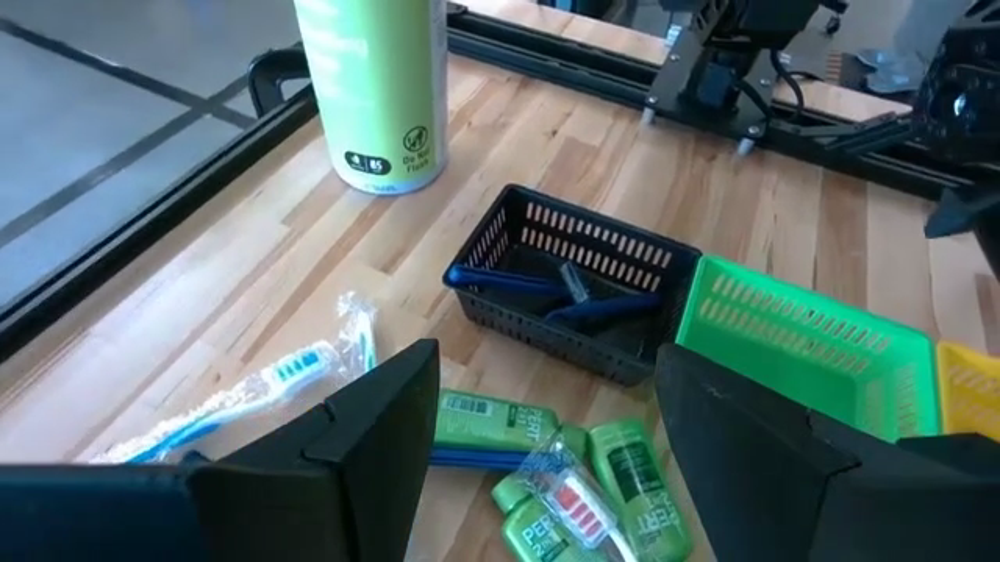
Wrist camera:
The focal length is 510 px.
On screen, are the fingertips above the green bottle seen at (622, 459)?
Yes.
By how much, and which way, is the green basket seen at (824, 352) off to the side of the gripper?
Around 22.0 cm right.
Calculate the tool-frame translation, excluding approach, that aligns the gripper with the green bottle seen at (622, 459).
To center the green bottle seen at (622, 459) on the tool axis, the gripper moves 5.9 cm right and 14.1 cm down.
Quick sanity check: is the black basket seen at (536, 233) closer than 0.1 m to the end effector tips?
no
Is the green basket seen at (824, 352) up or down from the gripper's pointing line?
Go down.
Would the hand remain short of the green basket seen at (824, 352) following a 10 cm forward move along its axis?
yes
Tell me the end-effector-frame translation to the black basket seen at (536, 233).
Move the gripper 1.6 cm right, 4.5 cm down and 30.3 cm forward.
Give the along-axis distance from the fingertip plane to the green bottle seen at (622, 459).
About 14.6 cm along the axis.
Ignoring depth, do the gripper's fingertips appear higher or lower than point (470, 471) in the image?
The gripper's fingertips are higher in the image.
